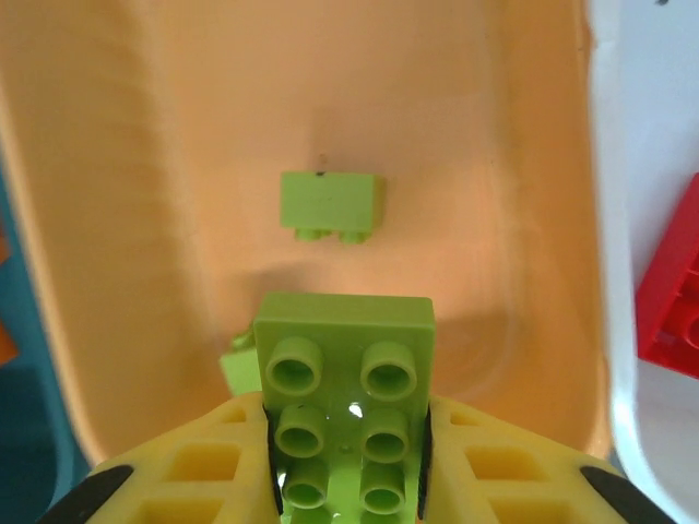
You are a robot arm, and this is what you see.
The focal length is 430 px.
Could you tell me how far apart the shallow orange plastic tub seen at (131, 164) and the lime green rectangular plastic brick seen at (345, 371) really are?
Options: 13.1 cm | 1.2 cm | 6.0 cm | 2.7 cm
Answer: 13.1 cm
Find which of the lime green rectangular plastic brick seen at (345, 371) and the shallow orange plastic tub seen at (131, 164) lies farther from the camera.
Options: the lime green rectangular plastic brick | the shallow orange plastic tub
Answer: the shallow orange plastic tub
Please report the distance between the lens and point (324, 491).
Options: 2.7 cm | 8.5 cm | 4.8 cm | 1.5 cm
Answer: 8.5 cm
Check whether the distance from the camera to point (312, 46) exceeds 40 cm.
Options: Yes | No
Answer: No
